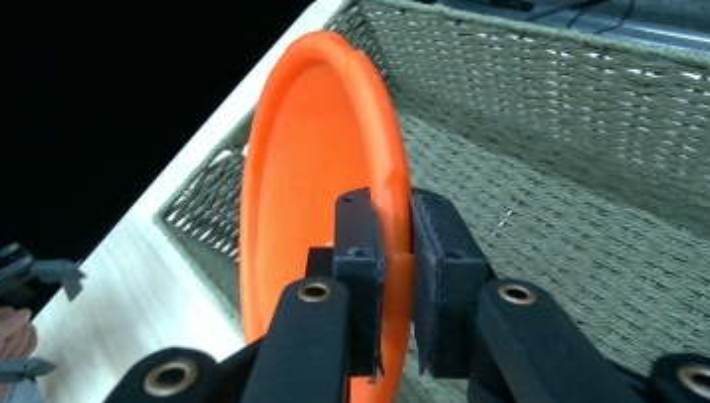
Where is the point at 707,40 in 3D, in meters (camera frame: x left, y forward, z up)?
(-0.926, 1.134, 0.423)

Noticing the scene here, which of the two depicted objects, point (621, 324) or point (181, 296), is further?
point (181, 296)

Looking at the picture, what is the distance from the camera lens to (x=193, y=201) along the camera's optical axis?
1.167 ft

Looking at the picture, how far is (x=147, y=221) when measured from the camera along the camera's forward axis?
542 mm

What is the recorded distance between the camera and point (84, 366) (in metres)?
0.470

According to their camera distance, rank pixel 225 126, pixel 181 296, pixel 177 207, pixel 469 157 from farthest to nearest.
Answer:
pixel 225 126 > pixel 181 296 > pixel 469 157 > pixel 177 207

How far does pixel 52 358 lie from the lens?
1.633 ft

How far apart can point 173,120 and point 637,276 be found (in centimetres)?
83.3

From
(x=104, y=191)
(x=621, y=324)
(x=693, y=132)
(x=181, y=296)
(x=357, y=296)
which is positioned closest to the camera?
(x=357, y=296)

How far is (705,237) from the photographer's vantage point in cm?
27.8

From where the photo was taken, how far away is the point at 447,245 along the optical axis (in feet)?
0.246

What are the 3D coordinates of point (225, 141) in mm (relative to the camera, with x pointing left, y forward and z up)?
(106, 350, 49)

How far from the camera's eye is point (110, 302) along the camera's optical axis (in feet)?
1.643

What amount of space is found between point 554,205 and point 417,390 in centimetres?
16.8

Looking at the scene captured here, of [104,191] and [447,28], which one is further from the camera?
[104,191]

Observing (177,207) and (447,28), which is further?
(177,207)

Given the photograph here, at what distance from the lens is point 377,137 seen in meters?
0.096

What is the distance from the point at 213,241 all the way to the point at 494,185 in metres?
0.250

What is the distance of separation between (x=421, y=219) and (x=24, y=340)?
1.675ft

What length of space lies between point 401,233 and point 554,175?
0.287 metres

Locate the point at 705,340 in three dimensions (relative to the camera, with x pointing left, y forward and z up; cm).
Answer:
(-20.4, 25.6, -8.1)

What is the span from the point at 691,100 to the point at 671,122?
0.077 feet

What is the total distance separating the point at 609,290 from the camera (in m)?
0.287
